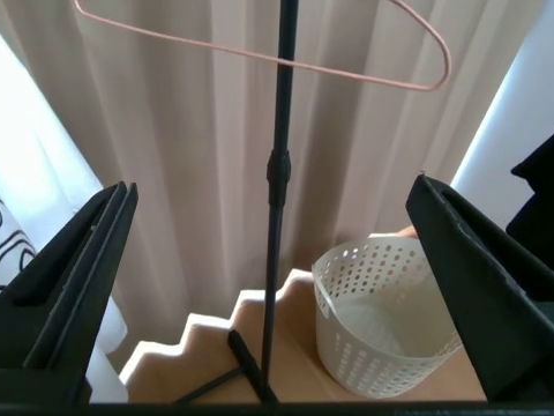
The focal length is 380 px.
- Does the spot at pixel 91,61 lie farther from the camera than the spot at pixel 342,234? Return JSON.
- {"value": false}
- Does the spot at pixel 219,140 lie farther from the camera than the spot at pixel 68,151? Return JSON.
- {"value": true}
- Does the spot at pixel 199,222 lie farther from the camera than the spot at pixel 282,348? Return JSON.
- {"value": false}
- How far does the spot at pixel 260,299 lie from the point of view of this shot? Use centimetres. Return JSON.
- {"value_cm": 139.0}
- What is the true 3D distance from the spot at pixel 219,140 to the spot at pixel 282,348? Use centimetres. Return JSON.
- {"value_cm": 78.0}
